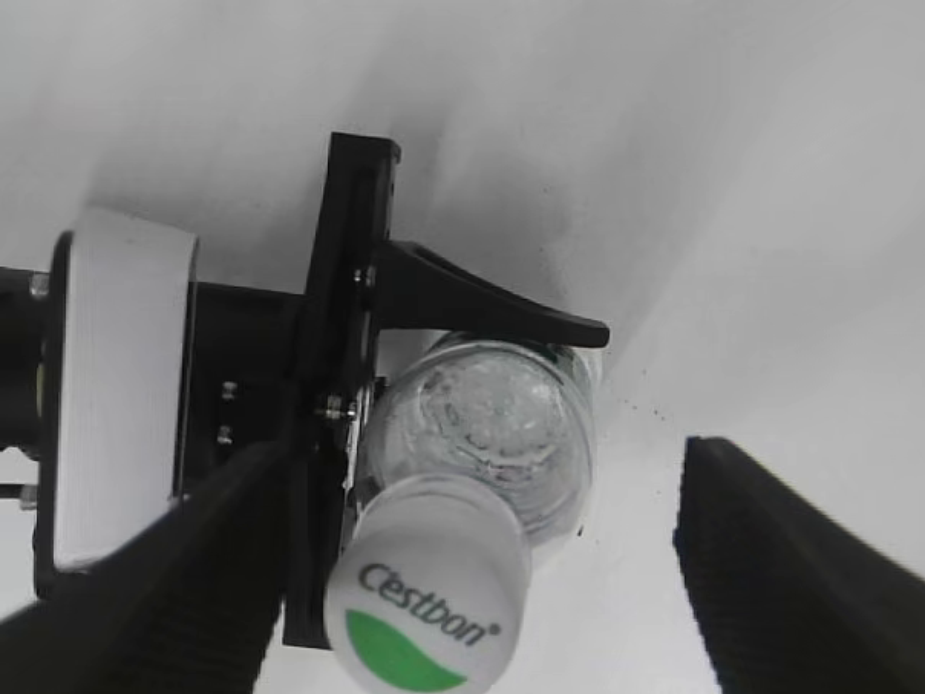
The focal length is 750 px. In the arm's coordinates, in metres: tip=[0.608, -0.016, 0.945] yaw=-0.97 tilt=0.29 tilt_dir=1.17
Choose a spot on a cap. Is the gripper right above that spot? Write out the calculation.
Cap: pixel (428, 610)
Going straight down, the gripper lands at: (524, 394)
Error right in the image ≈ -0.009 m
Error up in the image ≈ -0.016 m
Image right, in the arm's axes = (cos(yaw), sin(yaw)) = (cos(-0.97), sin(-0.97)) = (0.565, -0.825)
Image up, in the arm's axes = (-sin(yaw), cos(yaw)) = (0.825, 0.565)
Move = error right * image right + error up * image up = -0.009 * (0.565, -0.825) + (-0.016) * (0.825, 0.565) = (-0.018, -0.002) m
New position = tip + move = (0.608, -0.016) + (-0.018, -0.002) = (0.590, -0.018) m
Length of the move = sqrt((-0.018)^2 + (-0.002)^2) = 0.018 m
Lined up (within 0.02 m)? 0.018 < 0.02, so yes
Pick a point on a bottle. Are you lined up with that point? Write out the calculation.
Bottle: pixel (492, 429)
Going straight down, the gripper lands at: (524, 394)
Error right in the image ≈ -0.007 m
Error up in the image ≈ -0.009 m
Image right, in the arm's axes = (cos(yaw), sin(yaw)) = (cos(-0.97), sin(-0.97)) = (0.565, -0.825)
Image up, in the arm's axes = (-sin(yaw), cos(yaw)) = (0.825, 0.565)
Move = error right * image right + error up * image up = -0.007 * (0.565, -0.825) + (-0.009) * (0.825, 0.565) = (-0.011, 0.001) m
New position = tip + move = (0.608, -0.016) + (-0.011, 0.001) = (0.597, -0.015) m
Length of the move = sqrt((-0.011)^2 + 0.001^2) = 0.011 m
Lined up (within 0.02 m)? 0.011 < 0.02, so yes
